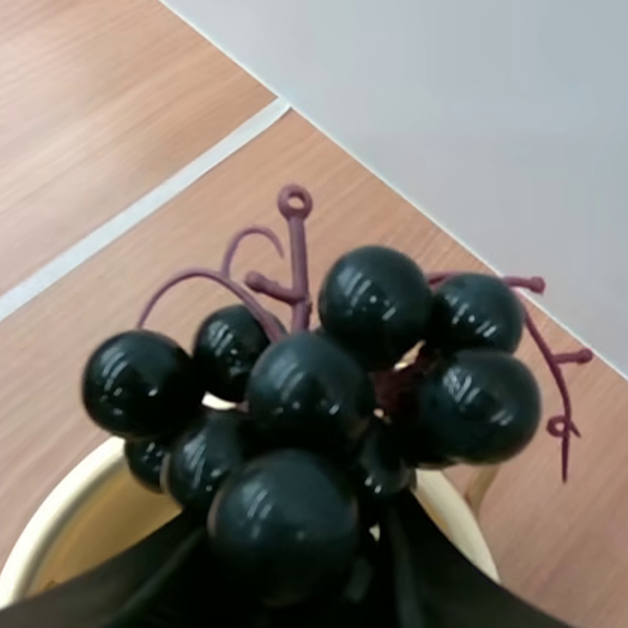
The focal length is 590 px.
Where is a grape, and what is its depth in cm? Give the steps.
Location: (324, 395)
Edge pixels: (260, 359), (364, 429)
Size in pixels = √((364 − 260)² + (429 − 359)²) = 125 px
Physical size ≈ 2.1 cm
Depth = focal length × physical size / size in pixels = 590 × 2.1 / 125 = 9.9 cm
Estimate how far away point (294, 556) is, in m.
0.08
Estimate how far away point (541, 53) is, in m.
0.27
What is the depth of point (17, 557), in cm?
19.0
